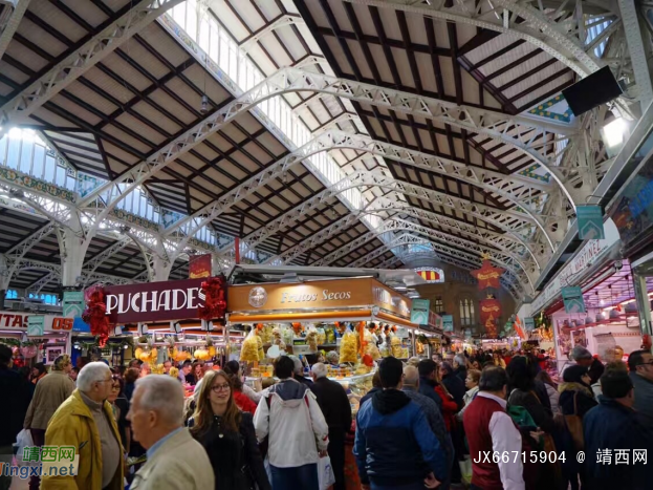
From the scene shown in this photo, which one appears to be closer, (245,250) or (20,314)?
(20,314)

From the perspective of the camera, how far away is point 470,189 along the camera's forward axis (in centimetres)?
1831

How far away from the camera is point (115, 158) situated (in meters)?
15.8

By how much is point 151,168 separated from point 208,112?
2.90 m

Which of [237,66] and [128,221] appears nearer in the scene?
[237,66]

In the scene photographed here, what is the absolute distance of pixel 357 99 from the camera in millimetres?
12882

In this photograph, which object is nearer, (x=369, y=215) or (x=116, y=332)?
(x=116, y=332)

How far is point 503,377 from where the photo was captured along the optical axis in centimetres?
311

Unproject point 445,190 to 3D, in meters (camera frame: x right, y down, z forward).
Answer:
(4.94, -2.25, 19.79)

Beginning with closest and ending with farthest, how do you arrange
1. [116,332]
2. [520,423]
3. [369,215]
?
[520,423]
[116,332]
[369,215]

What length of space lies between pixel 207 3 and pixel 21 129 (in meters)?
7.37

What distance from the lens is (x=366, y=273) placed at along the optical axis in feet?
27.3

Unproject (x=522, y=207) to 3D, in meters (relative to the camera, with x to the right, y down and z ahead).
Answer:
(6.18, -1.19, 15.09)

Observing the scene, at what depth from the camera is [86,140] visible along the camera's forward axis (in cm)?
1504

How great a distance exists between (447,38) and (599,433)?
8.38 meters

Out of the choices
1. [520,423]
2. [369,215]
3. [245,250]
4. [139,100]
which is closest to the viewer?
[520,423]

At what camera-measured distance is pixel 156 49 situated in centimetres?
1218

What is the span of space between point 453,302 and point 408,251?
22.3ft

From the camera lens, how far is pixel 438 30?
30.6ft

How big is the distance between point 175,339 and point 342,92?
9025mm

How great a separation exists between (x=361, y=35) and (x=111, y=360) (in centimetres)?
1277

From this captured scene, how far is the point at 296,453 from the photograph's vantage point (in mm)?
3694

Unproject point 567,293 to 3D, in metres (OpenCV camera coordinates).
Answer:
(4.80, 0.96, 9.54)
